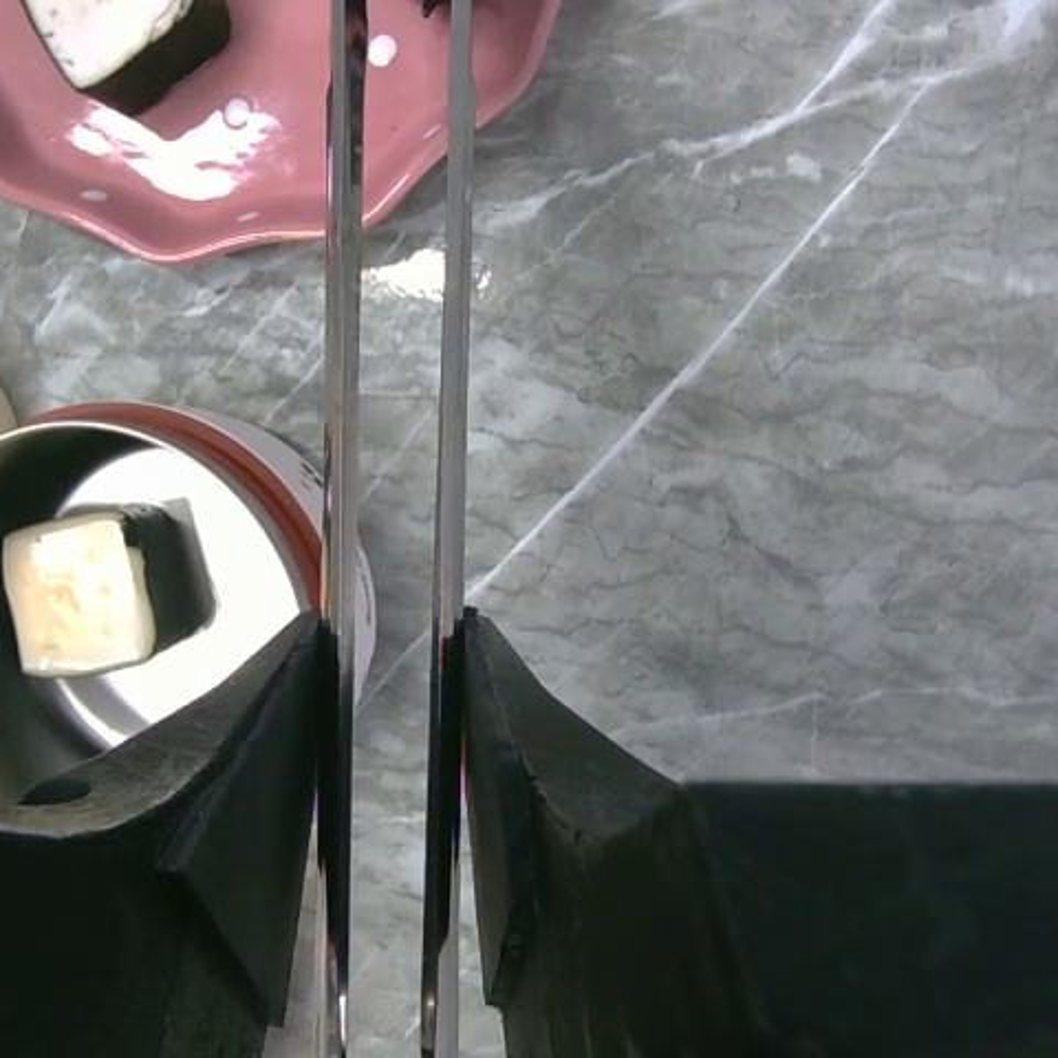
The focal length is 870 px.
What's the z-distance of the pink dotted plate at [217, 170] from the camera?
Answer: Approx. 22.9cm
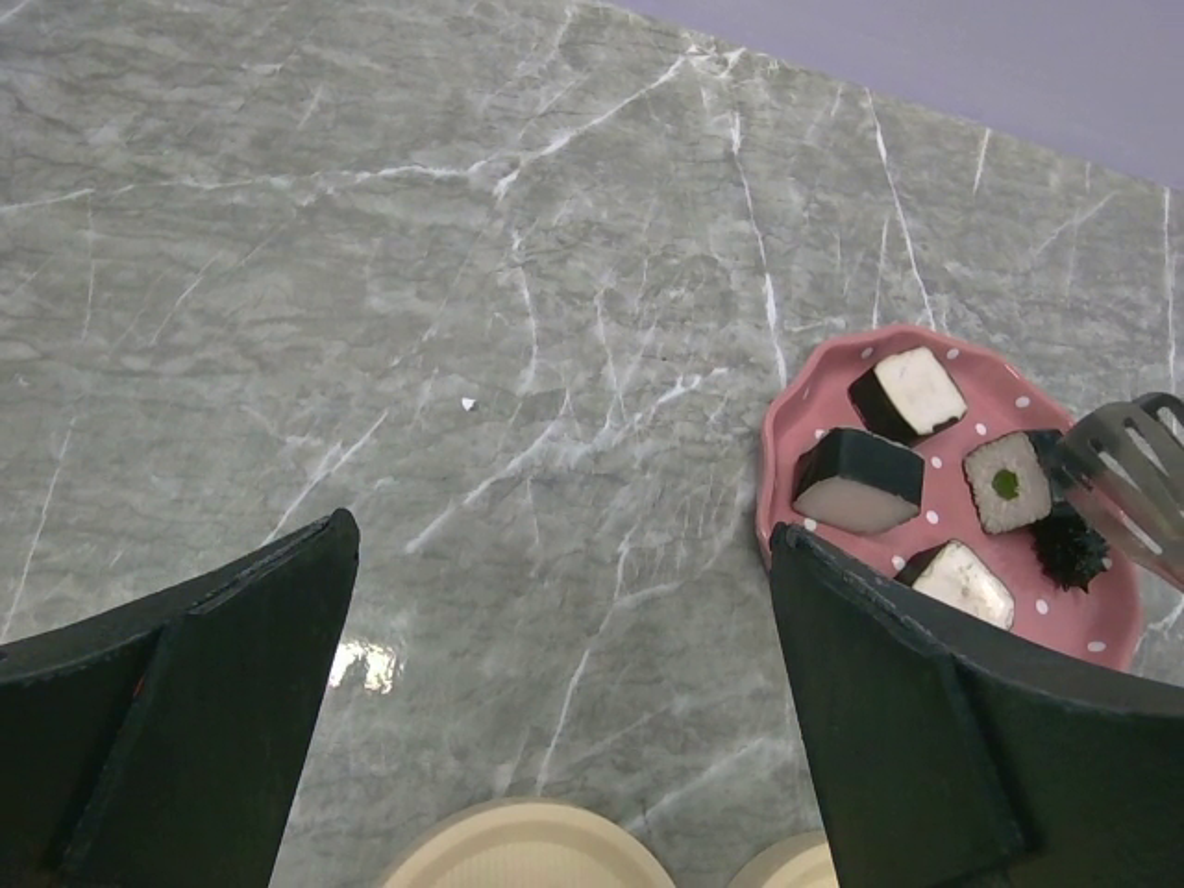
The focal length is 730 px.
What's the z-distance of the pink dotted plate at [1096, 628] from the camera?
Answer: Approx. 32.8cm
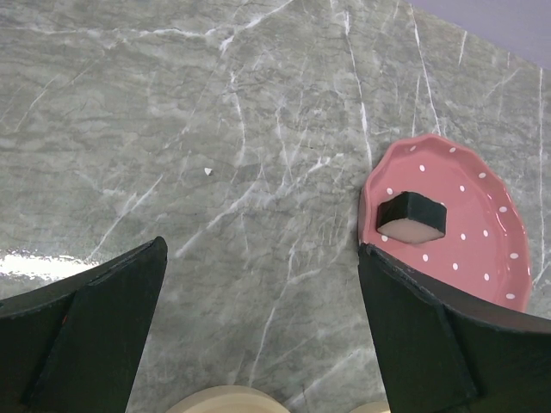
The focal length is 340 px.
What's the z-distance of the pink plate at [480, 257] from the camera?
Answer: Approx. 32.0cm
